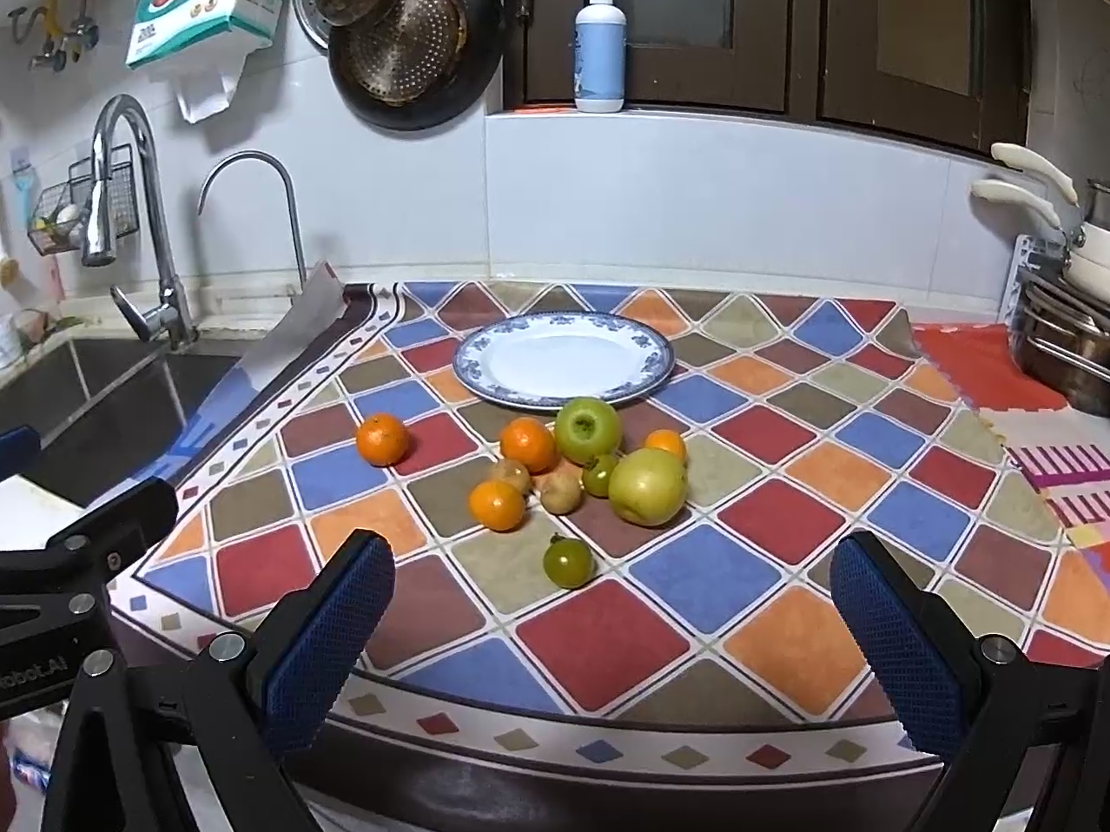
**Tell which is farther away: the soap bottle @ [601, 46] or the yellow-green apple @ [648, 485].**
the soap bottle

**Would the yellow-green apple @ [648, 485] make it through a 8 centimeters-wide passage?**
yep

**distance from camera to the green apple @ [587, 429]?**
38.0 centimeters

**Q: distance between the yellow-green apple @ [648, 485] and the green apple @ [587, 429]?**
7.6 centimeters

